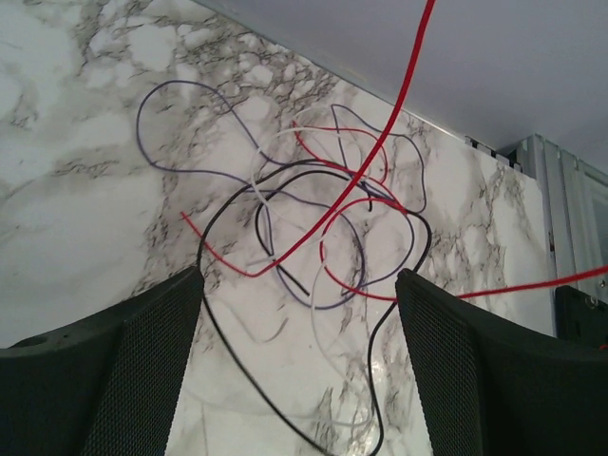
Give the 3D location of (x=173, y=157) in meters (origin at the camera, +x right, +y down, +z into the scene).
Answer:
(-0.101, -0.056, 0.287)

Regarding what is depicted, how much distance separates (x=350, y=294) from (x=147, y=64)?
257mm

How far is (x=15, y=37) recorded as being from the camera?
0.924ft

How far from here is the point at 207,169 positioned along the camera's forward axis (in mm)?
294

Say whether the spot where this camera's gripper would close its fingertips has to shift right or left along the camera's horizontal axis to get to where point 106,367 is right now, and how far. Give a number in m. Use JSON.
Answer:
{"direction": "left", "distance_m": 0.036}

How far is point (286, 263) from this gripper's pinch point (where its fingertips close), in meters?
0.135

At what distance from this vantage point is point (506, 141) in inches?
20.24

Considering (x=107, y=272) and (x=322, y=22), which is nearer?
(x=107, y=272)

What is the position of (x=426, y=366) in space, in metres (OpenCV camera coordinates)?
(0.038, 0.043, 0.116)

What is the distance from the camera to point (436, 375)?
108mm

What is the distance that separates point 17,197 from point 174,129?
0.384 feet

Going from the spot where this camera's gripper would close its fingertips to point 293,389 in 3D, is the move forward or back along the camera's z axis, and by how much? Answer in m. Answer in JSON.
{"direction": "forward", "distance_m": 0.099}

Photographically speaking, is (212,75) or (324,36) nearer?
(212,75)

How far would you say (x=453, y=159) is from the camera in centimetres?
40.6

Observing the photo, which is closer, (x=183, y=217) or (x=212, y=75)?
(x=183, y=217)

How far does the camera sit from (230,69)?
344mm

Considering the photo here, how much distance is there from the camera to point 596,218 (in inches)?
18.44

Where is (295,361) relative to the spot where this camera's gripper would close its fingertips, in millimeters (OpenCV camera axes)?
(1, 74, 107)

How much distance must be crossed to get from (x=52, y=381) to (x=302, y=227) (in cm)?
24.5

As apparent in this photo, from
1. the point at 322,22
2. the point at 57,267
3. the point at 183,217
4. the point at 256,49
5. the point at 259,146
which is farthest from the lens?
the point at 322,22

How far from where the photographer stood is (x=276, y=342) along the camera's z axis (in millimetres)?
258

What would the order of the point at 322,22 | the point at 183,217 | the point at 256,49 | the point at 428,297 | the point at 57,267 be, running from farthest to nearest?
the point at 322,22
the point at 256,49
the point at 183,217
the point at 57,267
the point at 428,297

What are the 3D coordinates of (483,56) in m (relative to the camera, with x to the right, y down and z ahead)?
(0.206, -0.199, 0.424)

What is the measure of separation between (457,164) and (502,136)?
16.1cm

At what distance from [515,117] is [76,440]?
0.553m

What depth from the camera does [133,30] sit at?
1.062 ft

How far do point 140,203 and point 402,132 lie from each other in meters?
0.270
